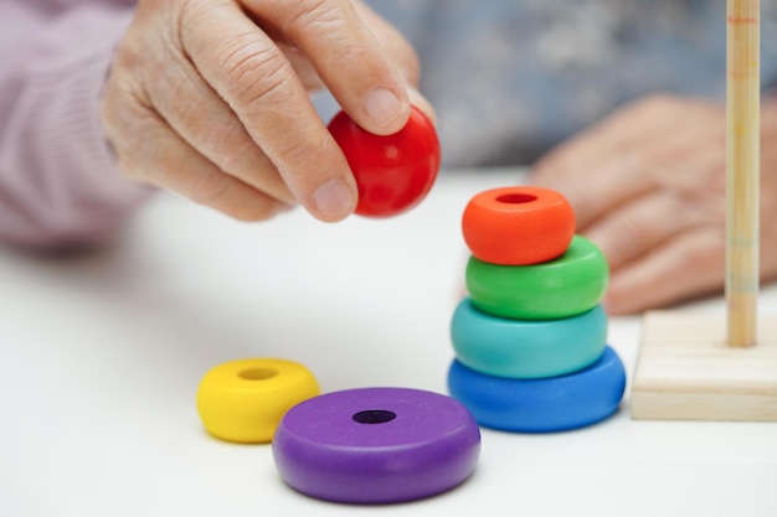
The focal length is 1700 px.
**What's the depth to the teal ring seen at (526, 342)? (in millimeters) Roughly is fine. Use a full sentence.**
The z-distance from the camera to the teal ring seen at (526, 342) is 528 mm.

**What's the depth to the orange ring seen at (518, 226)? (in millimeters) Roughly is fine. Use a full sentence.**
The z-distance from the camera to the orange ring seen at (518, 226) is 526 mm.

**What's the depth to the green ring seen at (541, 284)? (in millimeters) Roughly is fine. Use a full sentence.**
The z-distance from the camera to the green ring seen at (541, 284) is 528 mm.

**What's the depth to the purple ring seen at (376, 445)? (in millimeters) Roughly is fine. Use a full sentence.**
The z-distance from the camera to the purple ring seen at (376, 445) is 483 mm.

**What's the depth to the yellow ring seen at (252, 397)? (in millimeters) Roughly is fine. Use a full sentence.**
The z-distance from the camera to the yellow ring seen at (252, 397) is 530 mm.

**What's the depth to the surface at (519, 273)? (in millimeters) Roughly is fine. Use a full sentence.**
The z-distance from the camera to the surface at (519, 273) is 531 mm.

